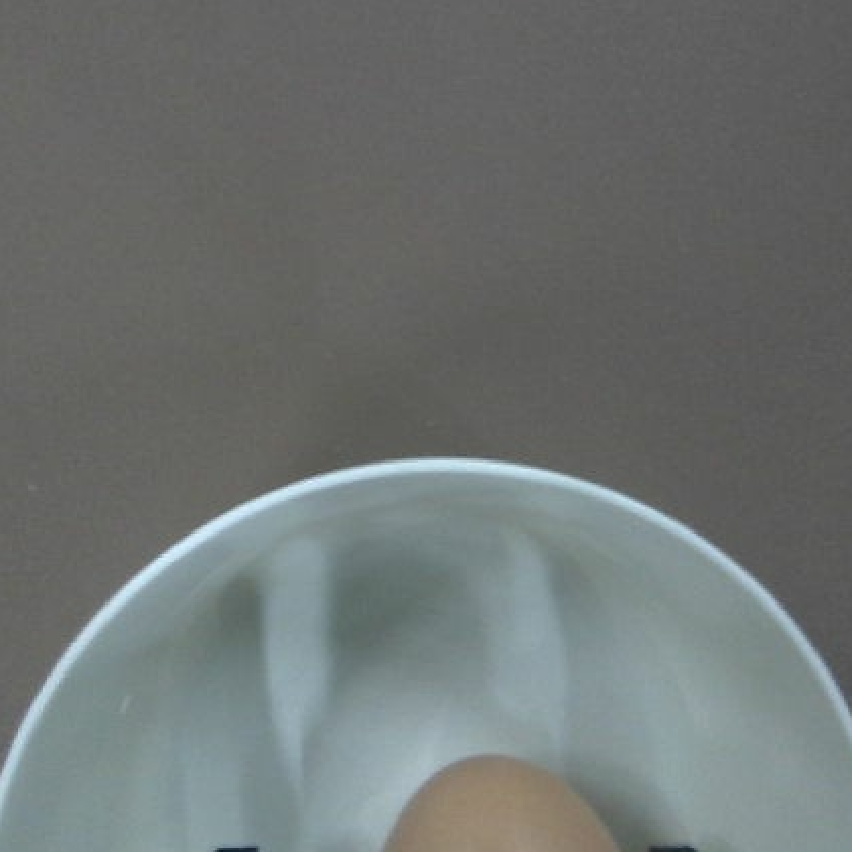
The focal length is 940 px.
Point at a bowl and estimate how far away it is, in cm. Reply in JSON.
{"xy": [378, 623], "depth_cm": 16.6}
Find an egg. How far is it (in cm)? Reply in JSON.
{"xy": [487, 806], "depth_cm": 14.9}
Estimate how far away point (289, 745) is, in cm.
16.3
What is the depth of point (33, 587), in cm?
16.5
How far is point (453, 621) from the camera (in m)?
0.166
